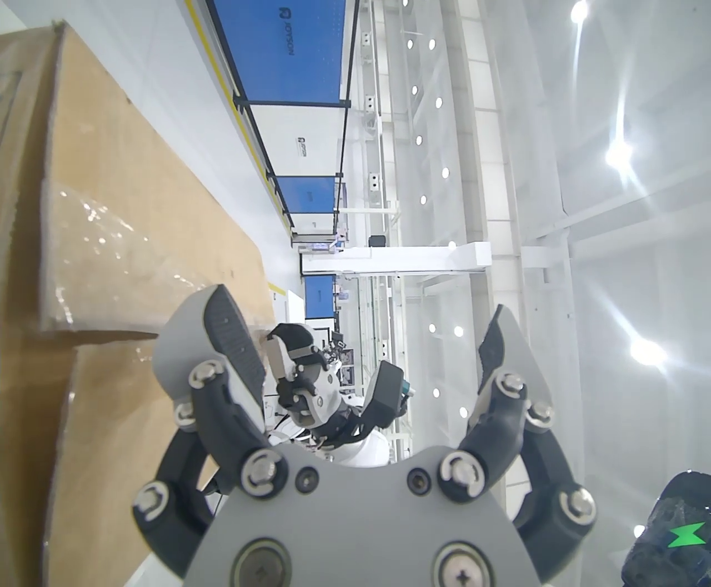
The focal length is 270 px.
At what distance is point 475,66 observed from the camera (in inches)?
179.41

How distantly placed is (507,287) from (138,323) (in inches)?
207.94

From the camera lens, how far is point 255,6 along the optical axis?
1.705 m

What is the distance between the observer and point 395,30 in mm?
6048

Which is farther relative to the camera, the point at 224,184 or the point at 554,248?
the point at 554,248

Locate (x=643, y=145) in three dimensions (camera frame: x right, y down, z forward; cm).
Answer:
(320.8, -169.0, 271.1)

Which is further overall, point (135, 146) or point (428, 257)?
point (428, 257)

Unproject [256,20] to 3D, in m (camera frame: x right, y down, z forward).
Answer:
(-0.787, -1.994, 1.797)

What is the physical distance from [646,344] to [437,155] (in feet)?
15.542

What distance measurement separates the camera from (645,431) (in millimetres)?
2743

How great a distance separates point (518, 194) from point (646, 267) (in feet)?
7.731

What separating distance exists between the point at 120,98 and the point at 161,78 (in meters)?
1.944

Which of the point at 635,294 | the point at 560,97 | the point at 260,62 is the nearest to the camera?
the point at 260,62

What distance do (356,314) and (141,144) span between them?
6.714m

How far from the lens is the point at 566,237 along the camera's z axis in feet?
12.558

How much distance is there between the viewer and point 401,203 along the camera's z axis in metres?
6.348

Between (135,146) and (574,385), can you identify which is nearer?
(135,146)

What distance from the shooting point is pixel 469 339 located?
5401 mm

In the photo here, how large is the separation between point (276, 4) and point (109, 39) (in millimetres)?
1274

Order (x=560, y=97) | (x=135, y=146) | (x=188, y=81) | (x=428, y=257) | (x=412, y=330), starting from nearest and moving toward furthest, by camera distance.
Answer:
(x=135, y=146) → (x=188, y=81) → (x=560, y=97) → (x=428, y=257) → (x=412, y=330)

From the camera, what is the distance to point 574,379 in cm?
367.9

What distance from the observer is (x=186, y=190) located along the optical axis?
18.0cm

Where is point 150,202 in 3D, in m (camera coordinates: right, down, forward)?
(-0.115, -0.049, 0.137)
